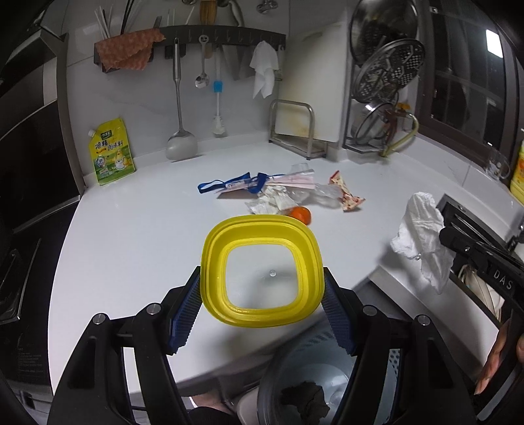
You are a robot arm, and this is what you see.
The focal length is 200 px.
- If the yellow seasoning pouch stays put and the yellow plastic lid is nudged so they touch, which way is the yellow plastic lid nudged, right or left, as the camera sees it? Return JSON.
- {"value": "left"}
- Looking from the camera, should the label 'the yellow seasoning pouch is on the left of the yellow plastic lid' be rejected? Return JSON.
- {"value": "no"}
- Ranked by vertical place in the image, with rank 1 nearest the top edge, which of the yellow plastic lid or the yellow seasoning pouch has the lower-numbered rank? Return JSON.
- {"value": "the yellow seasoning pouch"}
